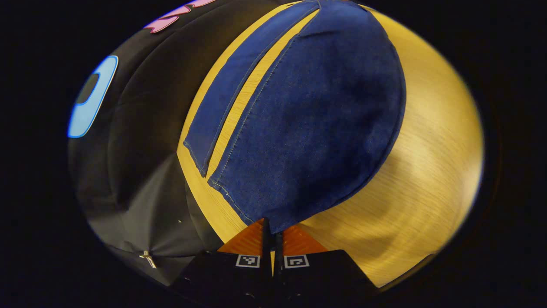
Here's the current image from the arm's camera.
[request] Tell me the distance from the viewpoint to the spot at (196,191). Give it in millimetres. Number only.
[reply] 303
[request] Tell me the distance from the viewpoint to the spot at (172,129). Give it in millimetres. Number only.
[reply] 432
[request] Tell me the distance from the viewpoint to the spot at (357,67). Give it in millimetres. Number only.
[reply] 94
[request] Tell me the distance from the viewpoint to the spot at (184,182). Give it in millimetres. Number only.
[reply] 470
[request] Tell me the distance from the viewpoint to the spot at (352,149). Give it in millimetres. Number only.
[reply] 101
